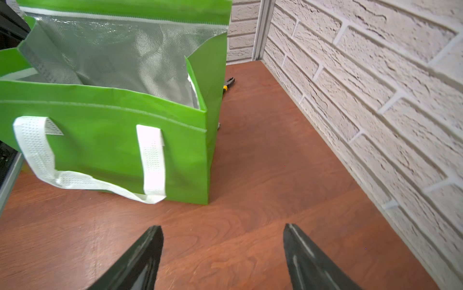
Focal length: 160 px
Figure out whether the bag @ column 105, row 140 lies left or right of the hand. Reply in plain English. Left, I think.
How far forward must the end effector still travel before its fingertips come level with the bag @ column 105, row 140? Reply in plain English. Around 4.9 inches forward.
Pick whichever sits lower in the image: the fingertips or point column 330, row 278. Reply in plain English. Point column 330, row 278 is lower in the image.
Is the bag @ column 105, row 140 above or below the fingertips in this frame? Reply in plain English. In the frame, the bag @ column 105, row 140 is above the fingertips.
